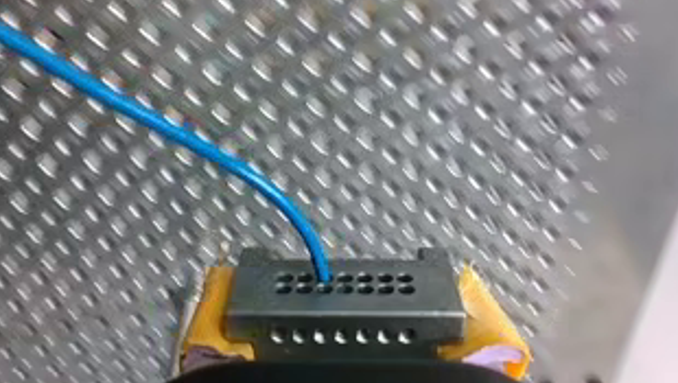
Taking depth into account, what's the distance between pixel <302, 64> and pixel <399, 305>? Answer in inches. Format: JSON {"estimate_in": 7}
Taking depth into account, what's the distance between pixel <243, 95> and the grey connector located at <344, 300>? Answer in inches. Format: JSON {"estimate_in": 7}
Taking depth into account, what's the distance between pixel <158, 33> and pixel <574, 307>? Answer in inches. Format: JSON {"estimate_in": 10}
